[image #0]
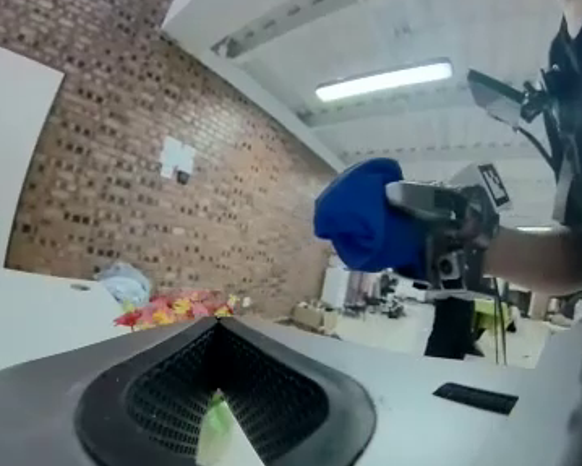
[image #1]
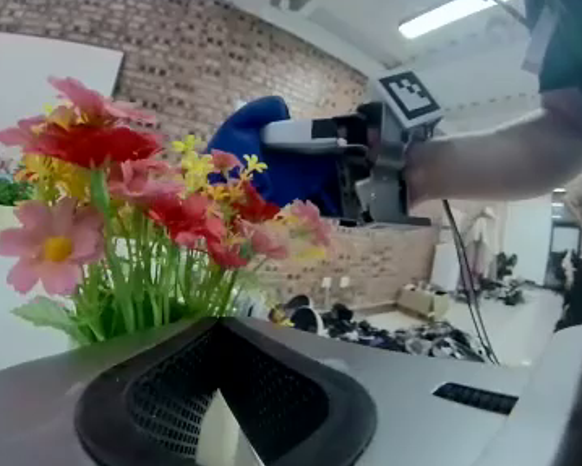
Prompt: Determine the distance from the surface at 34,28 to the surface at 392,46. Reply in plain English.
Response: roughly 327.6 cm

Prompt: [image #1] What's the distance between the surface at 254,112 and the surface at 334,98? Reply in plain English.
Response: The distance is about 216.8 cm.

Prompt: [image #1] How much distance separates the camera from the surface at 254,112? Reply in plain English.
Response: It's 22.5 cm away.

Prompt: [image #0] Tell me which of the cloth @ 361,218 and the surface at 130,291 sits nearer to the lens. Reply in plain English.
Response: The cloth @ 361,218 sits closer.

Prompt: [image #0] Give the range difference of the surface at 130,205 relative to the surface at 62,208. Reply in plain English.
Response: 37.7 cm more distance.

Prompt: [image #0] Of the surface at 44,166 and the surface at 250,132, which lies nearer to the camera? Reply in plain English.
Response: The surface at 44,166 sits closer.

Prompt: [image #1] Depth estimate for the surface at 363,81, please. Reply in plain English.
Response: Somewhere near 228.3 cm.

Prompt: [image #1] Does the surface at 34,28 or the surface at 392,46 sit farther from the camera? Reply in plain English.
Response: the surface at 392,46

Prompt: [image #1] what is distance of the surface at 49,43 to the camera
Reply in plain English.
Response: Close to 69.0 cm.

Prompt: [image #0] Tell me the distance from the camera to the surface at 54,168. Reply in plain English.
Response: Depth: 92.3 cm.

